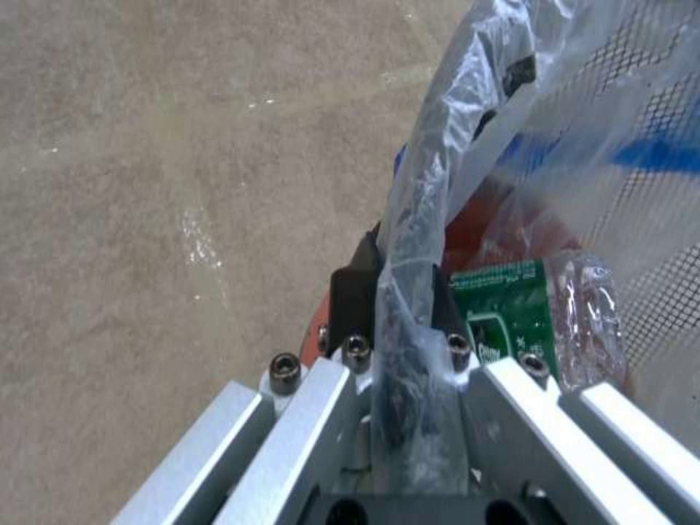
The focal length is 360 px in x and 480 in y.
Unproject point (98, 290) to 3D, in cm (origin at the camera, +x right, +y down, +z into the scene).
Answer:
(-29.6, 2.5, 41.5)

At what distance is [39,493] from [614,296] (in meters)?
0.475

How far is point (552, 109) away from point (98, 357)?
1.484 feet

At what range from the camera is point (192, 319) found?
428 mm

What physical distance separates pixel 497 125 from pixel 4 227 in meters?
0.547

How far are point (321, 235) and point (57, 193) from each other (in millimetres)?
341

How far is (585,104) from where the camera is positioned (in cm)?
15.3

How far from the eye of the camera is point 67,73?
0.524 metres

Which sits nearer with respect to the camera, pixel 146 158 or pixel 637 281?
pixel 637 281

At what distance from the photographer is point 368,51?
2.339 feet

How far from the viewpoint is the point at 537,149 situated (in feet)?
0.547

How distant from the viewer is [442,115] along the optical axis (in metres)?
0.107

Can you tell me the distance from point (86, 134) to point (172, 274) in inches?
8.32

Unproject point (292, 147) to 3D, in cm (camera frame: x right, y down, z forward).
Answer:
(-9.0, -13.8, 56.8)

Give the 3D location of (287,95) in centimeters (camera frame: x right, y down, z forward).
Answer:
(-10.6, -21.6, 61.1)

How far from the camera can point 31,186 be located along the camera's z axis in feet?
1.457

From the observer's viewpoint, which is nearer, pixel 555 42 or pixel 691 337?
pixel 555 42

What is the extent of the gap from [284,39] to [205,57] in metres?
0.147

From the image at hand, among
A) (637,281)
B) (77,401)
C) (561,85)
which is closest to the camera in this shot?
(561,85)

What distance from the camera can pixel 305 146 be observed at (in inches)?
22.68

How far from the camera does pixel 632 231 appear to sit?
16.8 centimetres

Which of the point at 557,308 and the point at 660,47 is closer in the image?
the point at 660,47

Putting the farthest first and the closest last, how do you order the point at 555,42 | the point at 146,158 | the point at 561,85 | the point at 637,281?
the point at 146,158 > the point at 637,281 > the point at 561,85 > the point at 555,42
